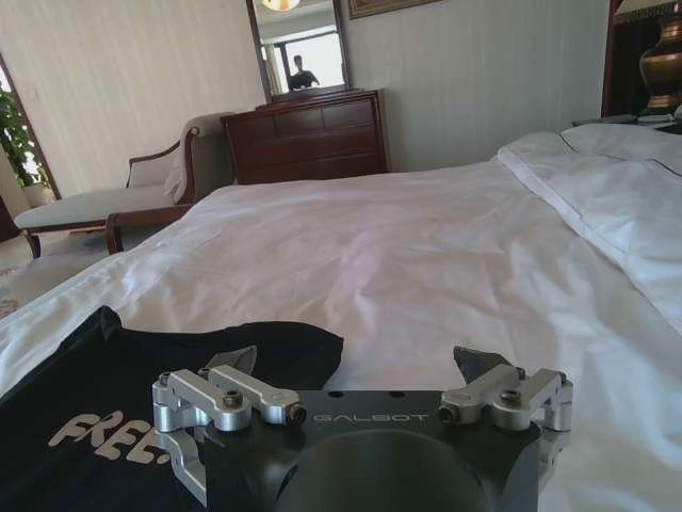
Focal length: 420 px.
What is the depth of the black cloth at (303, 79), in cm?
344.4
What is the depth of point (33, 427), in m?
0.487
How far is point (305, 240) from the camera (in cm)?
95.1
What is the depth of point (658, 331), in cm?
44.3
